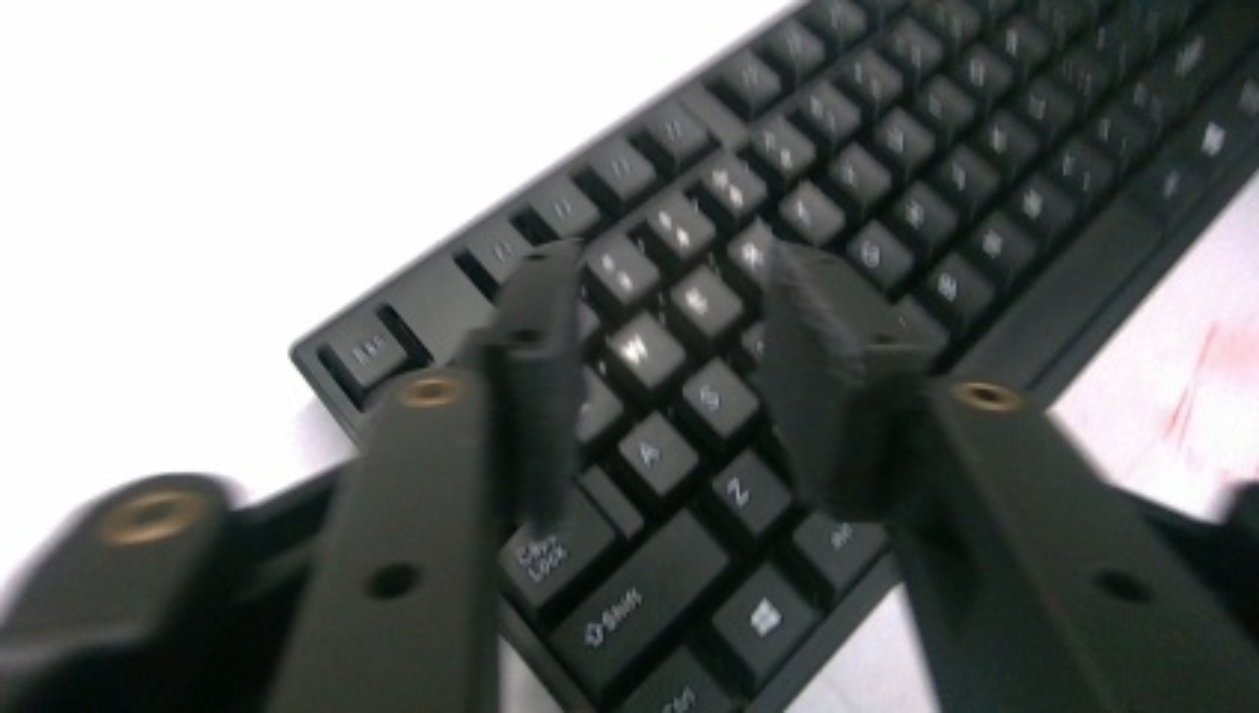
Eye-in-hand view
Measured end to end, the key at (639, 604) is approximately 3.7 centimeters.
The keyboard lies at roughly 17.5 centimeters from the camera.
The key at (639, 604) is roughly 1.5 centimeters across.
